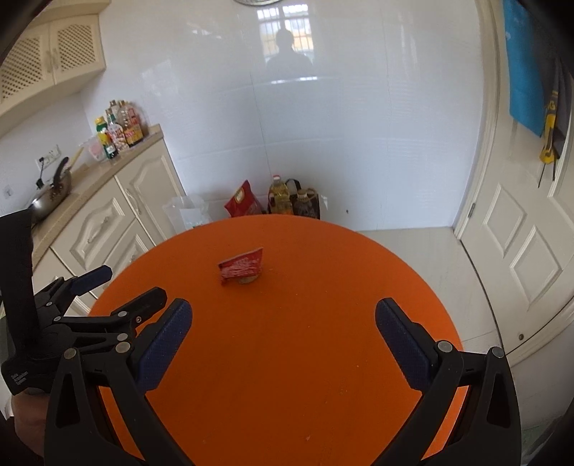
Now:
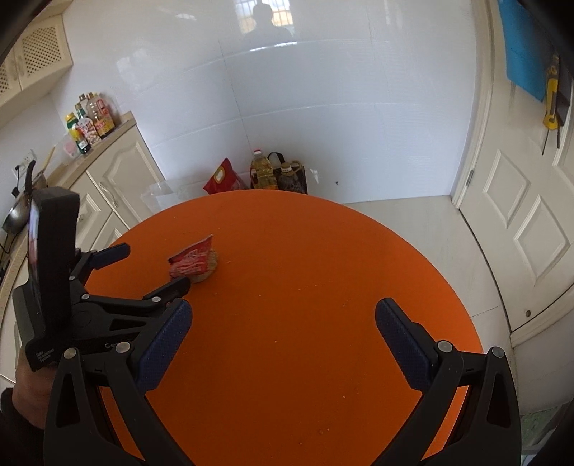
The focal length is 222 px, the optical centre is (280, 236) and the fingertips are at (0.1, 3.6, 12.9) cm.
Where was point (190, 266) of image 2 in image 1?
[242, 269]
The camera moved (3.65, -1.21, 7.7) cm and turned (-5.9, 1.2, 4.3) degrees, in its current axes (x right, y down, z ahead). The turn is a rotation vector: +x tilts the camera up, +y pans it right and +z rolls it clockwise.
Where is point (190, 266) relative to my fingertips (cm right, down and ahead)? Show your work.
Same point in image 1: (242, 269)
Lens distortion: too large to triangulate
Estimated depth ≈ 21.1 cm
Right of the camera ≈ -9.1 cm
Down from the camera ≈ 3.0 cm
From the fingertips = (right, down, depth) - fingertips = (-9.1, 3.0, 21.1) - (0.1, 3.6, 12.9) = (-9.2, -0.6, 8.2) cm
Between the fingers? no
